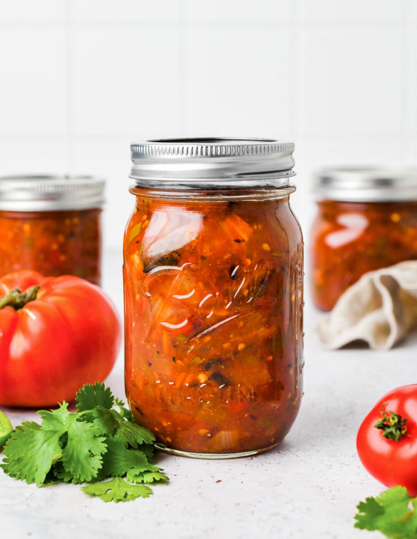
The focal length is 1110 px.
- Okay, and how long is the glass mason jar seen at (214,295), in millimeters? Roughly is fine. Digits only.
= 137
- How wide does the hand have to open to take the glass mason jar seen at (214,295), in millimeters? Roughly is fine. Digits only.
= 77
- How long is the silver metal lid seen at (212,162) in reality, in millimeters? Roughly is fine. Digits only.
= 69
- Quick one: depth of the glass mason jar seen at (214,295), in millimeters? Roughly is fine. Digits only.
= 477
